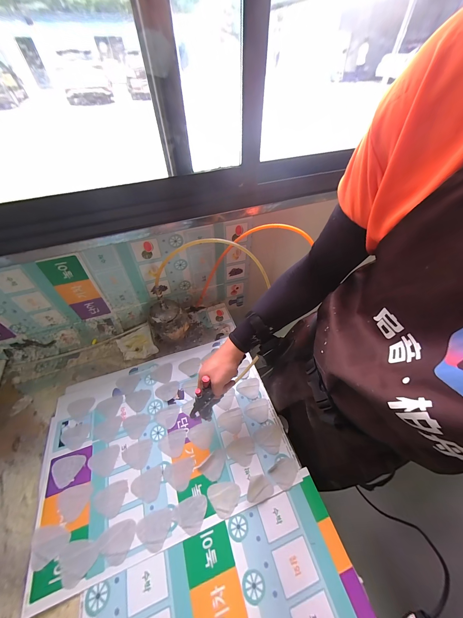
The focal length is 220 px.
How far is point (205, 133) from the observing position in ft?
3.912

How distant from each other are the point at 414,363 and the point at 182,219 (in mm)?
527

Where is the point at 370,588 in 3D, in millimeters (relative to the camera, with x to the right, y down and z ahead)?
(461, 925, 729)

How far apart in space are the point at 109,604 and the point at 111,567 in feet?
0.138

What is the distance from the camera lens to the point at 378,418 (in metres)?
0.308

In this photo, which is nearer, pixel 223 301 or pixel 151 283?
pixel 151 283

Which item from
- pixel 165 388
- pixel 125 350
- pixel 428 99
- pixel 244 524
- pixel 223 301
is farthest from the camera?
pixel 223 301

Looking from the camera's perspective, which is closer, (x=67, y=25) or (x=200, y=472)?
(x=200, y=472)

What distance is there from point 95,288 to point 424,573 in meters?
1.428

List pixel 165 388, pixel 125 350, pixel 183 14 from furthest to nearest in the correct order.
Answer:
pixel 183 14 > pixel 125 350 > pixel 165 388

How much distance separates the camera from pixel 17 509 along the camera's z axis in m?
0.447

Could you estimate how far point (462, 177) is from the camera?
0.551 feet

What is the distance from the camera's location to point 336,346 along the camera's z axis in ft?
1.030

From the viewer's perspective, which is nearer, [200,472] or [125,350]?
[200,472]

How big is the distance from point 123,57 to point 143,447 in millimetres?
2435

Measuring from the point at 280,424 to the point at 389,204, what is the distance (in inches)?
19.93

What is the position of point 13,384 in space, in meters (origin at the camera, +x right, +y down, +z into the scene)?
(-0.603, 0.209, 0.611)

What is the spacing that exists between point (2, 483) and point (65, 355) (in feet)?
0.998

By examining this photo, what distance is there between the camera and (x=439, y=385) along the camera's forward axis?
20.4 centimetres

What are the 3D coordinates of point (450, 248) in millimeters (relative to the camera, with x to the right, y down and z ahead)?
(189, -52, 190)

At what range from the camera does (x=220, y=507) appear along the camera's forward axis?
45.1cm

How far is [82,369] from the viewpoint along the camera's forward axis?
2.104ft

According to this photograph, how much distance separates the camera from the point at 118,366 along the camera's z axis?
2.124 feet
